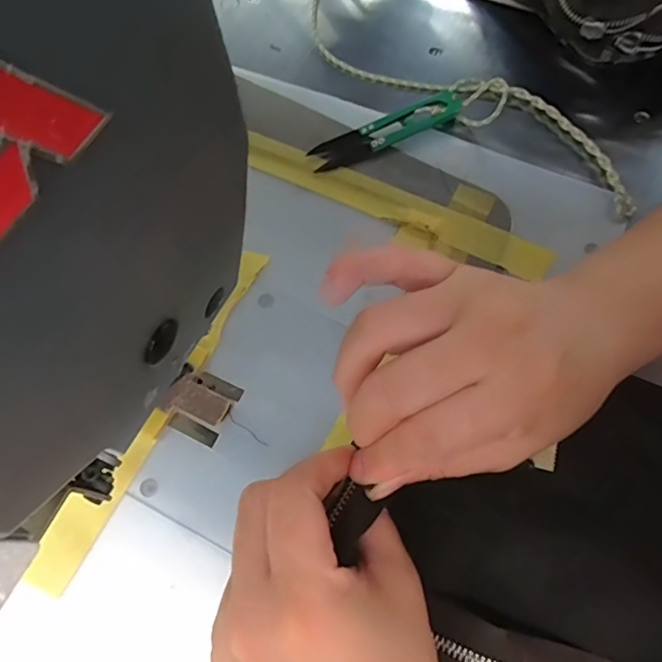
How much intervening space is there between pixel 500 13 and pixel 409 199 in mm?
197

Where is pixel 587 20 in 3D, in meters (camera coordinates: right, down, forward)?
(0.157, -0.190, 0.311)

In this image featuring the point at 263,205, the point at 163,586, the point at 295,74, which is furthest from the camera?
the point at 295,74

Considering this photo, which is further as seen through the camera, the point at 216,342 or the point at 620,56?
the point at 620,56

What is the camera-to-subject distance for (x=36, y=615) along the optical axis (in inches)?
9.18

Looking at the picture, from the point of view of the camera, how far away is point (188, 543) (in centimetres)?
24.6

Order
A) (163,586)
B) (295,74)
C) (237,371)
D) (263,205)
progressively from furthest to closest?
1. (295,74)
2. (263,205)
3. (237,371)
4. (163,586)

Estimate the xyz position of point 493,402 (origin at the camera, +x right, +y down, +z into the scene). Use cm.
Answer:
(5.1, 2.3, 16.0)

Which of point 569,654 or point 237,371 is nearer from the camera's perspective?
point 569,654

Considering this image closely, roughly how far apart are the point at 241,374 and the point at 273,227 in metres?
0.10

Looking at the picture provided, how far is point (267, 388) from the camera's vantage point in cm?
27.5

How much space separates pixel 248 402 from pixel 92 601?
0.382 ft

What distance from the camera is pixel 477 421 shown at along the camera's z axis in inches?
6.33

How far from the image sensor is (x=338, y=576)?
0.530ft

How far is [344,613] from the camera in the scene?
0.511 feet

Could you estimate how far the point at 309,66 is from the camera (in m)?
0.37

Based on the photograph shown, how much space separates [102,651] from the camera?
23.0 cm

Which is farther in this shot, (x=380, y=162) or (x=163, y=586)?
(x=380, y=162)

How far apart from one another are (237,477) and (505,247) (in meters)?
0.20

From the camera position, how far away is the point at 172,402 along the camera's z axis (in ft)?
0.87

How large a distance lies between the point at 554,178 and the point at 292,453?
0.774 feet

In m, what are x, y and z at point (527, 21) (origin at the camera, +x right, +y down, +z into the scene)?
(0.149, -0.235, 0.385)

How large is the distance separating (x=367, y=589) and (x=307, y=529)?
29 millimetres
